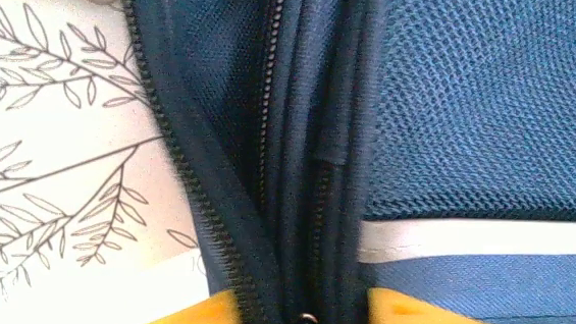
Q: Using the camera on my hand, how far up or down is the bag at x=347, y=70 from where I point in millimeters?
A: up 52
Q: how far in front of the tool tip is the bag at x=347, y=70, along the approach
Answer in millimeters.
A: 15
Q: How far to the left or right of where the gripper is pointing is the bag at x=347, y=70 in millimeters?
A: right 8
